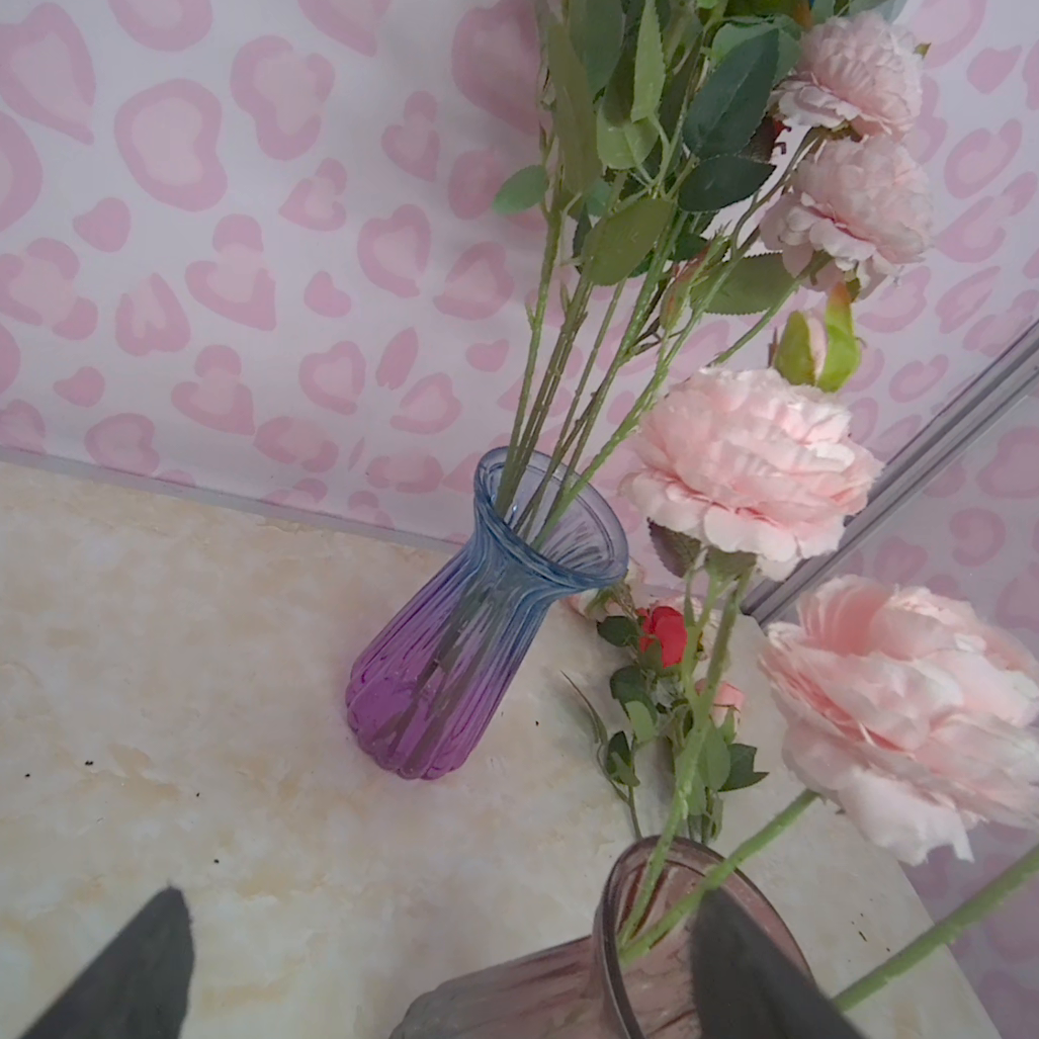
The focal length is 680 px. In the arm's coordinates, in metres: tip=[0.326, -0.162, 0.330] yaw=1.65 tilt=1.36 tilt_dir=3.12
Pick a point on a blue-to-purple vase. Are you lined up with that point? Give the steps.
Blue-to-purple vase: pixel (437, 671)
Going straight down, the gripper lands: below the image
Gap right in the image ≈ 0.115 m
Gap up in the image ≈ 0.252 m
Image right, in the arm's axes = (cos(yaw), sin(yaw)) = (cos(1.65), sin(1.65)) = (-0.079, 0.997)
Image up, in the arm's axes = (-sin(yaw), cos(yaw)) = (-0.997, -0.079)
Move = gap right · image right + gap up · image up = 0.115 · (-0.079, 0.997) + 0.252 · (-0.997, -0.079) = (-0.260, 0.095) m
Goal = tip + move = (0.326, -0.162) + (-0.260, 0.095) = (0.066, -0.067) m
Distance to move = √((-0.260)² + 0.095²) = 0.277 m
Lined up (within 0.02 m)? 0.277 ≥ 0.02, so no
